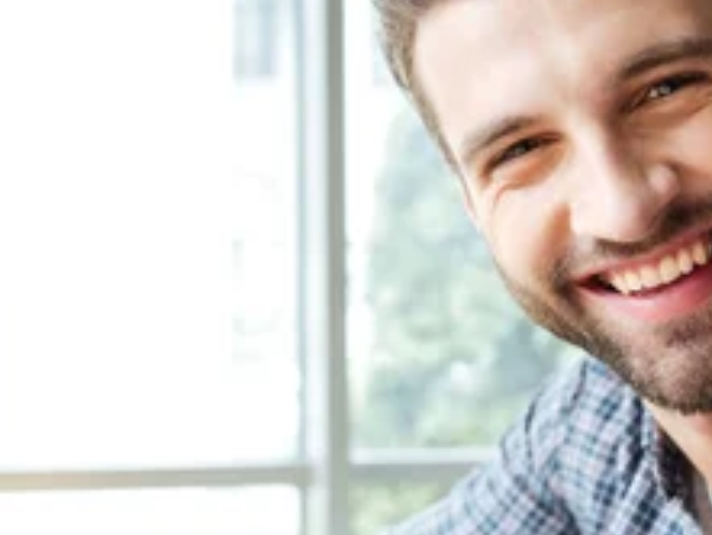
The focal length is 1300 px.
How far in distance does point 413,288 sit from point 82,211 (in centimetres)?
89

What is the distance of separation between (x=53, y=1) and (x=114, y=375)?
0.95m

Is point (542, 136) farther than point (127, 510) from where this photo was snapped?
No

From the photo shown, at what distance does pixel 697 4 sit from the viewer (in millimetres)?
1088

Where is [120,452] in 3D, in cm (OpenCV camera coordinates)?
(-59, 47, 324)

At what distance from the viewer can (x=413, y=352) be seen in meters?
3.45

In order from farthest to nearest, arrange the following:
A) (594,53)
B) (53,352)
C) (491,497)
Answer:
(53,352) > (491,497) > (594,53)

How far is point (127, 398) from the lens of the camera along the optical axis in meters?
3.24

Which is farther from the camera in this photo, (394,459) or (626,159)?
(394,459)

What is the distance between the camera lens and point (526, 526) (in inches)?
54.1

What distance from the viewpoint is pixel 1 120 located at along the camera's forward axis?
10.4 ft

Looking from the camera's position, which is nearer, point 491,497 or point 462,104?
point 462,104

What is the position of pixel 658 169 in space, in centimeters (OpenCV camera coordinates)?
(24, -8, 106)

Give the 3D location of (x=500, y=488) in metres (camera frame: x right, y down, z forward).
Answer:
(0.16, 0.24, 1.40)

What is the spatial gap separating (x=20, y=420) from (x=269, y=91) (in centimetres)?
105

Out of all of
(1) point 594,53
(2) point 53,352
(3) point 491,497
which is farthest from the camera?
(2) point 53,352

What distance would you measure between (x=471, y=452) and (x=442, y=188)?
71cm

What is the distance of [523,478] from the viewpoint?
139 cm

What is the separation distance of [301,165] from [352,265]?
29 cm

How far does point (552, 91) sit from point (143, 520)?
2.44 m

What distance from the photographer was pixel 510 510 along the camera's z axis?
54.4 inches

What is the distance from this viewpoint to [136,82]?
3283 mm

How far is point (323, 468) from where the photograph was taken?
10.7 ft
